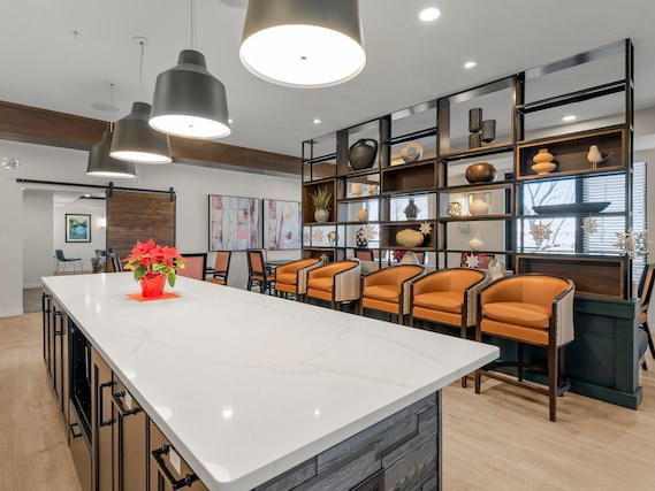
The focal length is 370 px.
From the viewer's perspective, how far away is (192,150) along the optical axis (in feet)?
18.9

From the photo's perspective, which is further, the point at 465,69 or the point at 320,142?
the point at 320,142

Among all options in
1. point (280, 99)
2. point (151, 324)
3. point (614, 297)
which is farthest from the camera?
point (280, 99)

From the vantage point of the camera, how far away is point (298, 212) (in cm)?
896

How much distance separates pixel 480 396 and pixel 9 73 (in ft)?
17.0

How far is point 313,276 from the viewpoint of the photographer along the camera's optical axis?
15.8ft

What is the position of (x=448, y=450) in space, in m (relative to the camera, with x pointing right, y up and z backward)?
(0.71, -1.20, -2.18)

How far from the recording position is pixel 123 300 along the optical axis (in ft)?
7.05

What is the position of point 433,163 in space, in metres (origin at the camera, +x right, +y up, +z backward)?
(1.19, 0.92, -4.19)

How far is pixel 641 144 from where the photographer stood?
4.68 m

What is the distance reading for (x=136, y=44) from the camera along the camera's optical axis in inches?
120

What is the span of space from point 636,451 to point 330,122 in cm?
449

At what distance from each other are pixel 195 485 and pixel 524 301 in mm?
3082

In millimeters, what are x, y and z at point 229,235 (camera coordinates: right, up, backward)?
(-2050, 216, -7697)

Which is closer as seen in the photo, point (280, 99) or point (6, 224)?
point (280, 99)

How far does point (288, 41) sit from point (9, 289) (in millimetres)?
6535

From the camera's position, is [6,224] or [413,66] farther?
[6,224]

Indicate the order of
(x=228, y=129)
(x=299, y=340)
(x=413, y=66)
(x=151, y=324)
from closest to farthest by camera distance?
(x=299, y=340), (x=151, y=324), (x=228, y=129), (x=413, y=66)

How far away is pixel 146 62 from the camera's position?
3369 mm

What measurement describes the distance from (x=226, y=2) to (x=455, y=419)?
126 inches

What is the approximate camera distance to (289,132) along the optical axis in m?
5.59

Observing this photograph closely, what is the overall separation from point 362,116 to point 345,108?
386 millimetres

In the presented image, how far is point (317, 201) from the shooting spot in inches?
218
